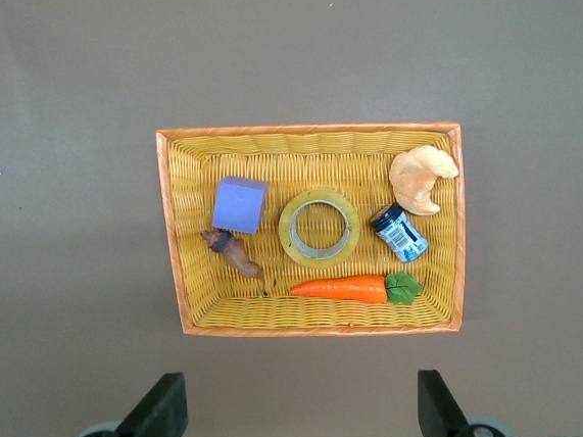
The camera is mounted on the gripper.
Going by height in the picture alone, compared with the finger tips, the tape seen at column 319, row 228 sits higher.
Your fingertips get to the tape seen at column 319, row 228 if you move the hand 0.0 cm right, 1.8 cm up and 43.0 cm forward.
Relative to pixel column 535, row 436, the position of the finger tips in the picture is higher.
